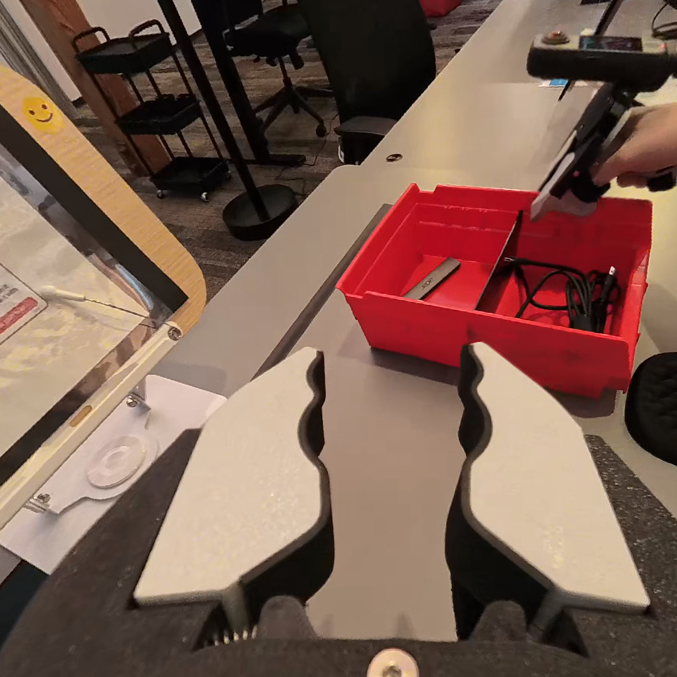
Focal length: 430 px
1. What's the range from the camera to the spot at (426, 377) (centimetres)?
47.3 cm
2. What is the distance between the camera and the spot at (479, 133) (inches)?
36.2 in
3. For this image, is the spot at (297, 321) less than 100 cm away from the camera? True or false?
true
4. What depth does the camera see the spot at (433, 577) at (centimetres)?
32.8 cm
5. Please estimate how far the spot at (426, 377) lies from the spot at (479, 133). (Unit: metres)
0.685 m
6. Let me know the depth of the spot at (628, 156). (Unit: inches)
14.7 in
